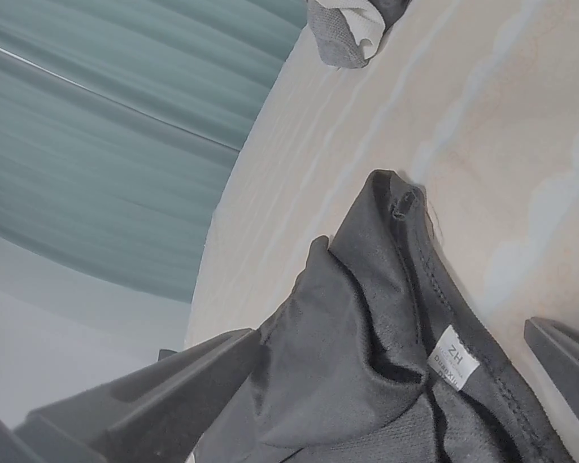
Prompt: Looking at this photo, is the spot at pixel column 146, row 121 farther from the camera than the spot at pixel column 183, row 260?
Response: No

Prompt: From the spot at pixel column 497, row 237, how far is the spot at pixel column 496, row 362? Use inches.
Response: Approx. 1.8 in

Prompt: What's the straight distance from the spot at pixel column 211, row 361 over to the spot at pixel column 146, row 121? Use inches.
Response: Approx. 73.9 in

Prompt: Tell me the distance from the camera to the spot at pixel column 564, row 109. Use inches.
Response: Approx. 2.6 in

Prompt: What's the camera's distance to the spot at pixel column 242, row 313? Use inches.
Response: Approx. 16.7 in

